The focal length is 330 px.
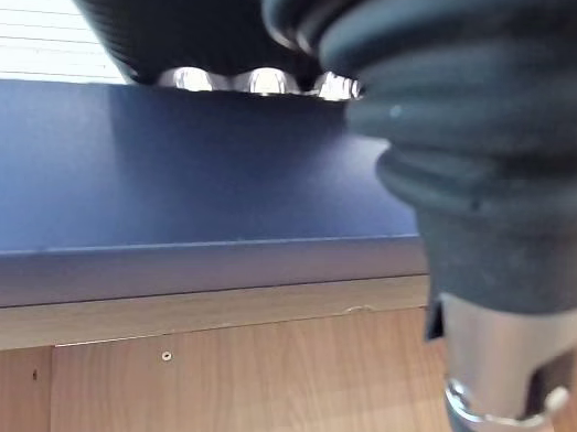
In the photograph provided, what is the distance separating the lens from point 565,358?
0.056 m

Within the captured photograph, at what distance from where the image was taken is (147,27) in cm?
7.0

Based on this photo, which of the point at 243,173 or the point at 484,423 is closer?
the point at 484,423

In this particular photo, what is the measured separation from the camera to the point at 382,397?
406 millimetres

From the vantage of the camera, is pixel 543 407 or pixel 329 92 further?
pixel 329 92

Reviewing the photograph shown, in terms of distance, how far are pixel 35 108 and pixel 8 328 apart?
6.4 cm

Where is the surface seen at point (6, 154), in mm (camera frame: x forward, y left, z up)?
(75, 63, 13)

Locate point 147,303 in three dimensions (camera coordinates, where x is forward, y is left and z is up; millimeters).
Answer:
(102, 44, -27)

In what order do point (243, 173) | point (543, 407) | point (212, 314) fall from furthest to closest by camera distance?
point (212, 314)
point (243, 173)
point (543, 407)

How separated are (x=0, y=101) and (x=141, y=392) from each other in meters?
0.345

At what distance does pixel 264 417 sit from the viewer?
0.361m

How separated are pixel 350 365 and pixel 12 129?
41.0 centimetres

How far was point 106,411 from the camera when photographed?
32.5cm

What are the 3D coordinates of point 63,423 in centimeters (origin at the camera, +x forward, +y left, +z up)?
(31.1, 22.1, -20.4)

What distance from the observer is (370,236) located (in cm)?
8.8

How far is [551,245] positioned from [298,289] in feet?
0.243

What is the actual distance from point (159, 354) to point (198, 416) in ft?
0.257

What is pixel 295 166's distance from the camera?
0.092 metres

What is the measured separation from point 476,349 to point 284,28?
0.223ft

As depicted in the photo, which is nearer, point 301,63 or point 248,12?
point 248,12

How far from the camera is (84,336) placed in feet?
0.342

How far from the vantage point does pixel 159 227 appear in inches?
2.97

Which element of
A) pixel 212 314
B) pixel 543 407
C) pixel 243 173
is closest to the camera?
pixel 543 407
